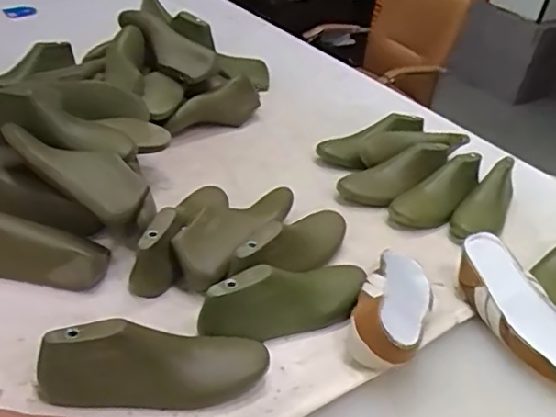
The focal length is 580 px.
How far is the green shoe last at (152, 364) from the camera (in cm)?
69.8
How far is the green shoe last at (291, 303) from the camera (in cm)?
82.8
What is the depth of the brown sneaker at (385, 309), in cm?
85.3
